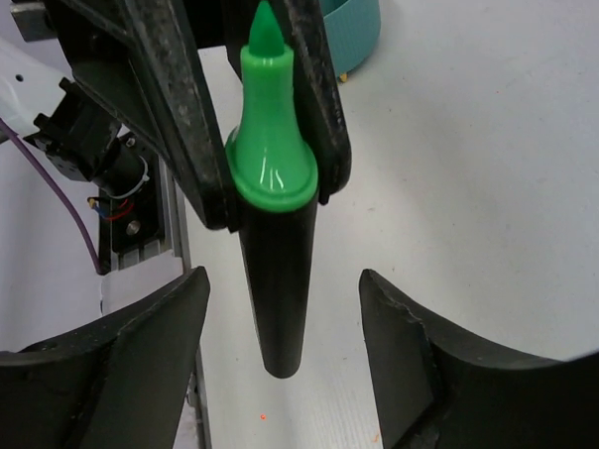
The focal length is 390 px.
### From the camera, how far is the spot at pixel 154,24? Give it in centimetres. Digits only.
6.6

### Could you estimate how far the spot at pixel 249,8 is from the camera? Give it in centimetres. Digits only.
8.6

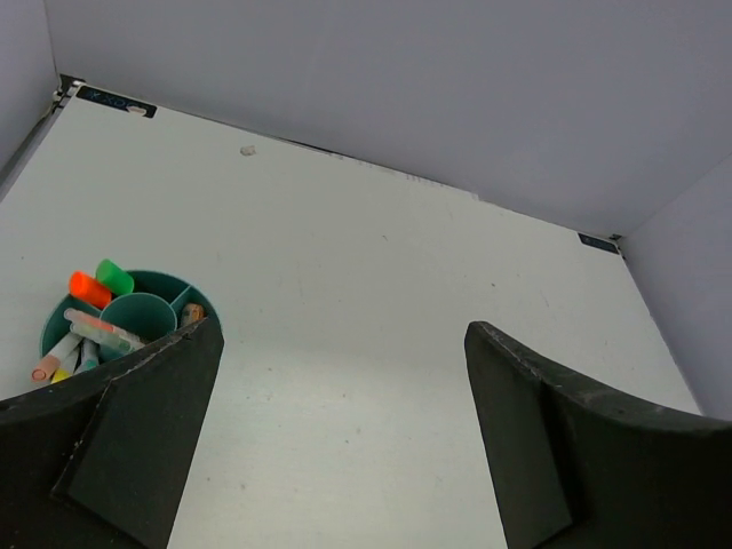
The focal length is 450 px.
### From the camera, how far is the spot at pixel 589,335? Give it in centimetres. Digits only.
78.9

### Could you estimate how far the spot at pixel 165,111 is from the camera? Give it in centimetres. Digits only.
72.4

